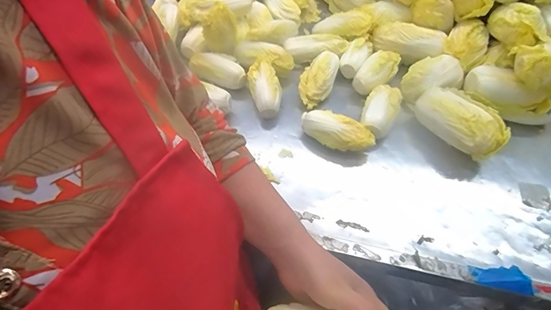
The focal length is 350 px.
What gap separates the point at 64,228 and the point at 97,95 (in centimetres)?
6.8

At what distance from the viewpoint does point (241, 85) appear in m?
0.659

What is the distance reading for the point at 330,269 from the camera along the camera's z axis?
326 millimetres

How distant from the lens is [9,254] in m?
0.149

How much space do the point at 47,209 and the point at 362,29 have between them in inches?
24.74

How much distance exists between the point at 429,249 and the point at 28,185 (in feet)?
1.526

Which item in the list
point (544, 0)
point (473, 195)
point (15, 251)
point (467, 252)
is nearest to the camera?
point (15, 251)

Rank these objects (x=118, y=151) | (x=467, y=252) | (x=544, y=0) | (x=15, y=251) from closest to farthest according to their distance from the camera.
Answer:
1. (x=15, y=251)
2. (x=118, y=151)
3. (x=467, y=252)
4. (x=544, y=0)

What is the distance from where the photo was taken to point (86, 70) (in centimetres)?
17.7

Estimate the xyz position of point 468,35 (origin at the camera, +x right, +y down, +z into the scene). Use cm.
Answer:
(35.1, -21.8, 64.0)

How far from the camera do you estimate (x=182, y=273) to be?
214 millimetres

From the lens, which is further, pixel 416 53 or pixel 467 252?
pixel 416 53

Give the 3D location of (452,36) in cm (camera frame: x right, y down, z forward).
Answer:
(32.8, -21.9, 65.3)

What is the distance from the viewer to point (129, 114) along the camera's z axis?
0.192 meters

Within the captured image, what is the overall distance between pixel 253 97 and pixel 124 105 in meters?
0.431

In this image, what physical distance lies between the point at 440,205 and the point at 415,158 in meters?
0.087

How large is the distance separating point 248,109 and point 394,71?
280mm

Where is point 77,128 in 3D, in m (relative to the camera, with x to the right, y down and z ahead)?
(-0.097, -0.013, 0.172)

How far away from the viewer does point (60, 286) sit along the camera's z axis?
0.510 feet

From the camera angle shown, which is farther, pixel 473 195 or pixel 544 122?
pixel 544 122

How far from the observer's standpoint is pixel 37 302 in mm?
149

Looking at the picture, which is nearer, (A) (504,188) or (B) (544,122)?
(A) (504,188)

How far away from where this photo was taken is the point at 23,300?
0.151 meters
